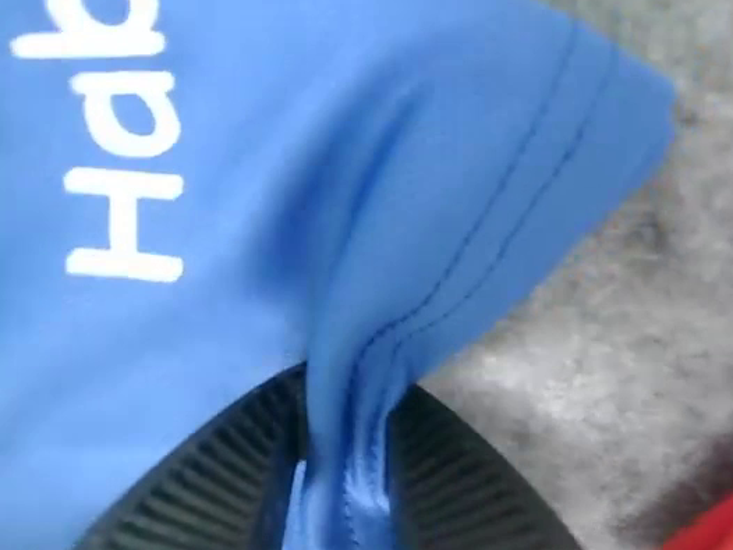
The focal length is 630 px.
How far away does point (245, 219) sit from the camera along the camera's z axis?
105 millimetres

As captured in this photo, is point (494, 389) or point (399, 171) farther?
point (494, 389)

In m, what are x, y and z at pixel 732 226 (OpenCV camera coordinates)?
(0.066, -0.009, 0.111)

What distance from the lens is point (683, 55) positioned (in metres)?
0.099

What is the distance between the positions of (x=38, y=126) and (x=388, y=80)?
0.055 metres

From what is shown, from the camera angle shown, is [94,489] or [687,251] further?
[94,489]

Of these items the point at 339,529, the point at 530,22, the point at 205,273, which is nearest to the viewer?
the point at 530,22

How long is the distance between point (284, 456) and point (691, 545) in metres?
0.077

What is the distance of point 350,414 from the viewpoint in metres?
0.123

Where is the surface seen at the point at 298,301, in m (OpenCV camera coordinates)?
(-0.013, 0.005, 0.117)

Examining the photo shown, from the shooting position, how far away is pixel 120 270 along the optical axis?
11.1cm

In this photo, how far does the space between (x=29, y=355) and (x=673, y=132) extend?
0.123 meters

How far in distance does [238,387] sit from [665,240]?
0.086m

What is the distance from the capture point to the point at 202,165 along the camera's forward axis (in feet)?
0.336

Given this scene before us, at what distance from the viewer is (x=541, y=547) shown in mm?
80

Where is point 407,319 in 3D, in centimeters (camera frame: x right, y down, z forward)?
(0.7, 0.8, 11.2)

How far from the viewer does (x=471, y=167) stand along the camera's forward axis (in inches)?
3.88

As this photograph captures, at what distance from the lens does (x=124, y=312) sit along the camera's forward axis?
116mm

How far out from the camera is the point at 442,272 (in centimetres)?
10.7

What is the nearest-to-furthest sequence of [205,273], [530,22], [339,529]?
1. [530,22]
2. [205,273]
3. [339,529]

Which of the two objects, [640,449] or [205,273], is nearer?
[205,273]

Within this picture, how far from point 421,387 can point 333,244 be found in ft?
0.115

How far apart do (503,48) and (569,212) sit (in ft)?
0.095
